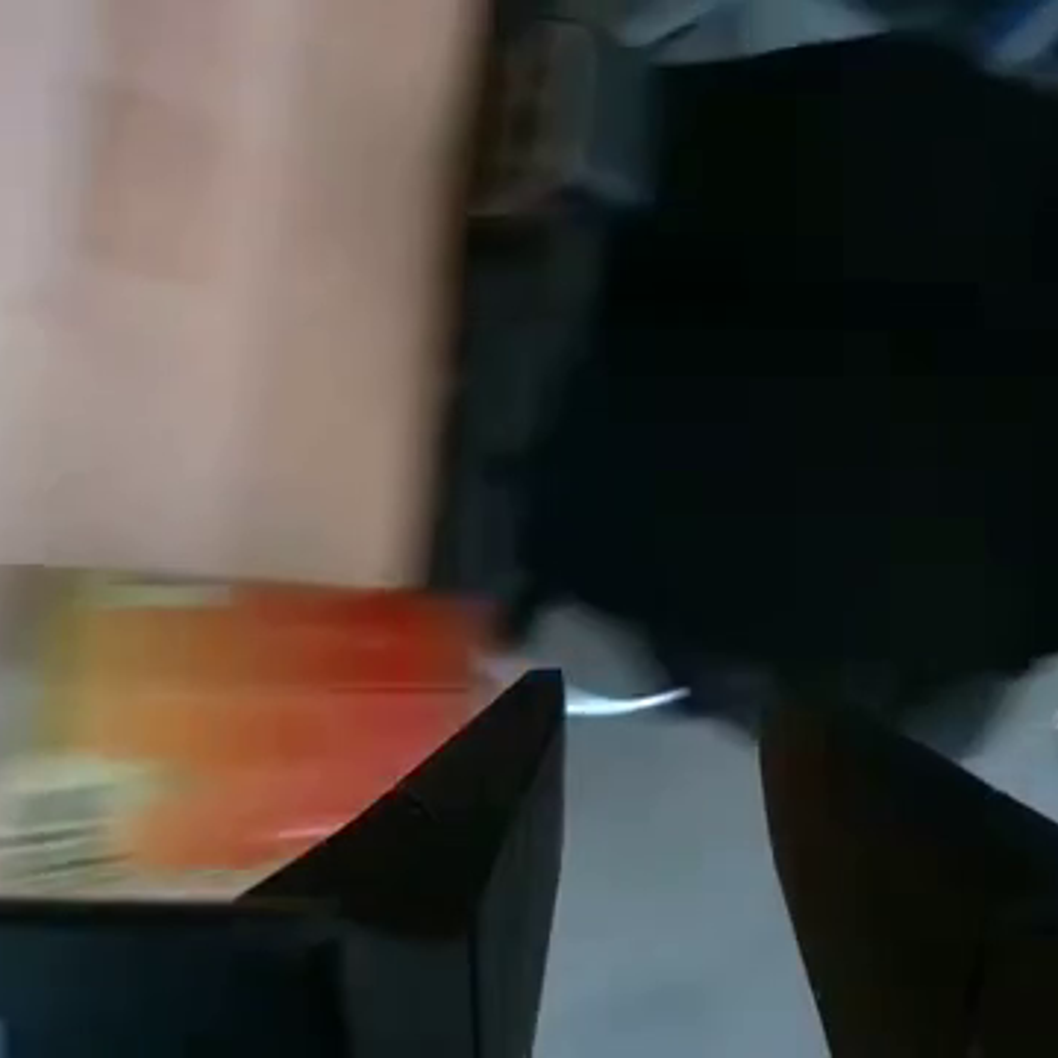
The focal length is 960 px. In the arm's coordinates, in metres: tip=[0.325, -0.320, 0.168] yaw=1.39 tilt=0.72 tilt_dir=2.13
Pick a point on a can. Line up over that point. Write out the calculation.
Can: at (254, 721)
Going straight down, the gripper lands at: (347, 679)
Offset right in the image ≈ -0.019 m
Offset up in the image ≈ -0.008 m
Image right, in the arm's axes = (cos(yaw), sin(yaw)) = (cos(1.39), sin(1.39)) = (0.180, 0.984)
Image up, in the arm's axes = (-sin(yaw), cos(yaw)) = (-0.984, 0.180)
Move = offset right * image right + offset up * image up = -0.019 * (0.180, 0.984) + (-0.008) * (-0.984, 0.180) = (0.004, -0.020) m
New position = tip + move = (0.325, -0.320) + (0.004, -0.020) = (0.329, -0.340) m
Distance to move = sqrt(0.004^2 + (-0.020)^2) = 0.02040 m
Lined up before the move (within 0.02 m)? 0.02040 >= 0.02, so no
